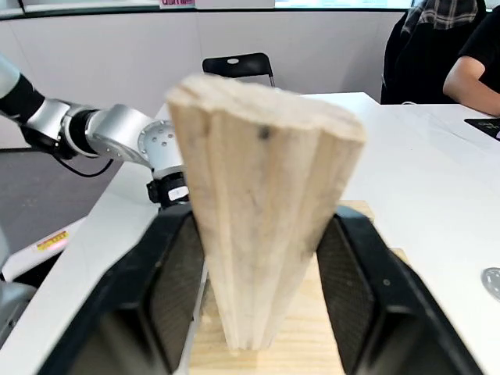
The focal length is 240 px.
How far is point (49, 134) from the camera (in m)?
0.323
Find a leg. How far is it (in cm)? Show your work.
Pixel: (261, 227)
Edge pixels: (196, 219), (347, 182)
Apparent size = √((347 − 196)² + (219 − 182)²) = 155 px
Real size ≈ 4.6 cm
Distance = focal length × real size ÷ apparent size = 240 × 4.6 ÷ 155 = 7.1 cm
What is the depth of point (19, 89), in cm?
29.9
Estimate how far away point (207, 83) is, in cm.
6.5
